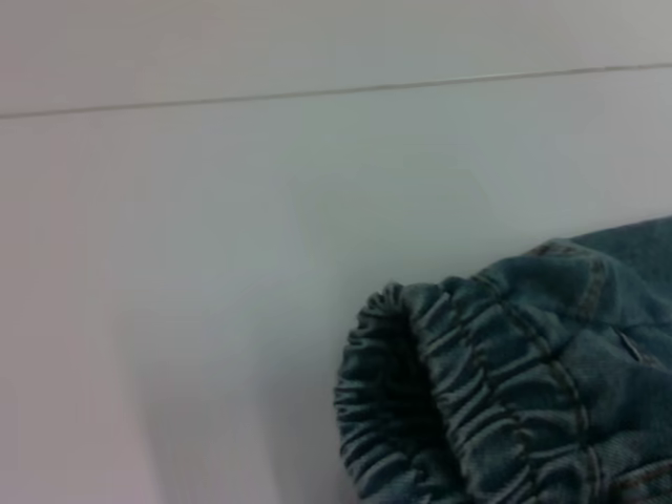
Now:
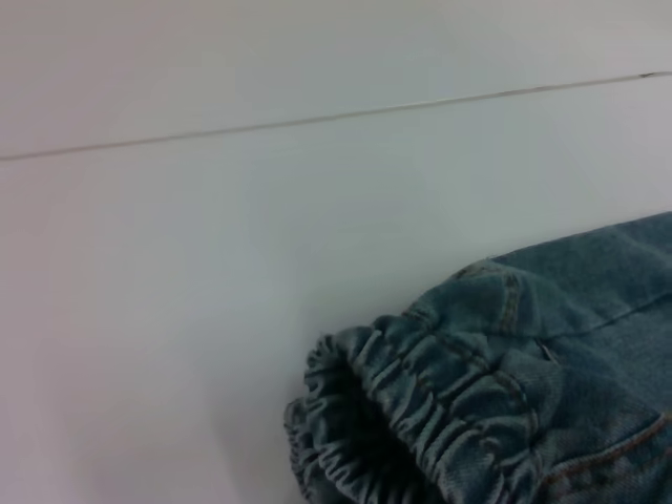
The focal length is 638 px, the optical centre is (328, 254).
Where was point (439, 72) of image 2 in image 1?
[506, 40]
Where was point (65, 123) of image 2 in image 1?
[123, 72]
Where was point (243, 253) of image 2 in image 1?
[299, 212]
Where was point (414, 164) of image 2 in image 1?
[477, 132]
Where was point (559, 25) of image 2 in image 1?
[631, 0]
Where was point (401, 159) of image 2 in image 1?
[464, 126]
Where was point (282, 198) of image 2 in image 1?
[341, 160]
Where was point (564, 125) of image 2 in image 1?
[636, 101]
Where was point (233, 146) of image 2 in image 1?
[291, 104]
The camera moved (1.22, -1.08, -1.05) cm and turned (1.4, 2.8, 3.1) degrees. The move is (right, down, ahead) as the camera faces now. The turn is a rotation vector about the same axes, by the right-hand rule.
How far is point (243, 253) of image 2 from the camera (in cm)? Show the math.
Same point in image 1: (299, 212)
Lens distortion: small
Corrected for the turn = (299, 212) rotated by (-1.4, -2.8, -3.1) degrees = (266, 230)
Parallax in x = 266 - 243 = 23 px
Pixels from centre = 266 - 328 = -62 px
Depth = (focal length * move right - pixels from centre * move ahead) / parallax = (638 * 1.22 - (-62) * (-1.05)) / 23 = (778.36 - 65.1) / 23 = 713.26 / 23 = 31.0 cm
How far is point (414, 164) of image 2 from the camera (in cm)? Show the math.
Same point in image 1: (477, 132)
Lens distortion: small
Corrected for the turn = (477, 132) rotated by (-1.4, -2.8, -3.1) degrees = (438, 142)
Parallax in x = 438 - 414 = 24 px
Pixels from centre = 438 - 328 = 110 px
Depth = (focal length * move right - pixels from centre * move ahead) / parallax = (638 * 1.22 - 110 * (-1.05)) / 24 = (778.36 - (-115.5)) / 24 = 893.86 / 24 = 37.2 cm
